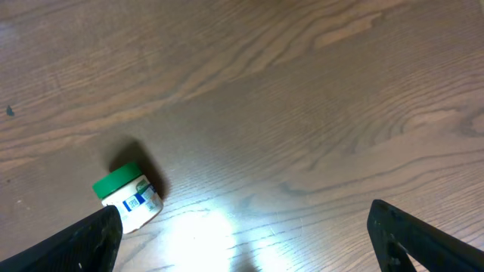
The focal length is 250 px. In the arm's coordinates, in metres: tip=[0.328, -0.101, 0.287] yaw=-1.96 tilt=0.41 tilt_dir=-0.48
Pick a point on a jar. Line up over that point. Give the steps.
Jar: at (125, 191)
Spot straight below the gripper: (233, 152)
Offset right in the picture ≈ -0.142 m
Offset up in the picture ≈ -0.045 m
Picture right, in the arm's axes = (cos(yaw), sin(yaw)) = (cos(-1.96), sin(-1.96)) = (-0.379, -0.925)
Picture up, in the arm's axes = (-sin(yaw), cos(yaw)) = (0.925, -0.379)
Move = offset right × picture right + offset up × picture up = -0.142 × (-0.379, -0.925) + (-0.045) × (0.925, -0.379) = (0.012, 0.148) m
New position = tip + move = (0.328, -0.101) + (0.012, 0.148) = (0.340, 0.047) m
Length of the move = √(0.012² + 0.148²) = 0.148 m
Lined up before moving (within 0.02 m)? 0.148 ≥ 0.02, so no
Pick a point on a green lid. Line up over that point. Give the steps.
Green lid: at (126, 173)
Spot straight below the gripper: (233, 152)
Offset right in the picture ≈ -0.148 m
Offset up in the picture ≈ -0.024 m
Picture right, in the arm's axes = (cos(yaw), sin(yaw)) = (cos(-1.96), sin(-1.96)) = (-0.379, -0.925)
Picture up, in the arm's axes = (-sin(yaw), cos(yaw)) = (0.925, -0.379)
Move = offset right × picture right + offset up × picture up = -0.148 × (-0.379, -0.925) + (-0.024) × (0.925, -0.379) = (0.034, 0.146) m
New position = tip + move = (0.328, -0.101) + (0.034, 0.146) = (0.362, 0.045) m
Length of the move = √(0.034² + 0.146²) = 0.150 m
Lined up before moving (within 0.02 m)? 0.150 ≥ 0.02, so no
